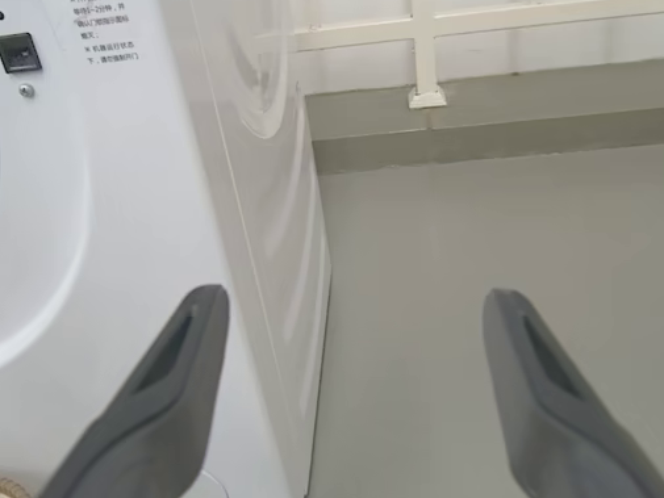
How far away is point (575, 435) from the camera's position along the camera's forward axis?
0.076 meters

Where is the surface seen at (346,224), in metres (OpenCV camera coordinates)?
(0.024, -0.040, 1.015)

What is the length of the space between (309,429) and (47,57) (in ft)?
1.381

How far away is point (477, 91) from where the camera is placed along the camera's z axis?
3.909 feet

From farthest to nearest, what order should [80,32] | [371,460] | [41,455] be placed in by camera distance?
[371,460]
[41,455]
[80,32]

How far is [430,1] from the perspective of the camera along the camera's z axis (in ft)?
3.402

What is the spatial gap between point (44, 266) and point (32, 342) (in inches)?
2.32

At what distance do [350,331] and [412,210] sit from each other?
11.56 inches

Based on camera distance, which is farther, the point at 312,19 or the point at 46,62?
the point at 312,19

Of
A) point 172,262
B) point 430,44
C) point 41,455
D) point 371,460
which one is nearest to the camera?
point 172,262

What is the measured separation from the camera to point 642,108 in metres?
1.062

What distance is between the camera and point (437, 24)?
1.055 meters

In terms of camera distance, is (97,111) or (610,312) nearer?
(97,111)

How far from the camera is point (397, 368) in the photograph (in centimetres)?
73.7

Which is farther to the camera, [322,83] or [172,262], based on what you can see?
[322,83]

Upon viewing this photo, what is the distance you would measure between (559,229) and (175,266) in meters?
0.665

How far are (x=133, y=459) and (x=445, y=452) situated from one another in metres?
0.603

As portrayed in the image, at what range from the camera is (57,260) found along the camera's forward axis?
43.2cm

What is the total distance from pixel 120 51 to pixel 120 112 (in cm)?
3.5

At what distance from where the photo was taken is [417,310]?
81.3cm

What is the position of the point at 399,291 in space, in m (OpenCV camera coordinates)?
(0.089, 0.055, 0.856)

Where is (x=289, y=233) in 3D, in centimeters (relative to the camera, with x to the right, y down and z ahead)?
(-3.9, -1.5, 60.9)

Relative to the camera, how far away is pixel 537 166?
1.084 meters
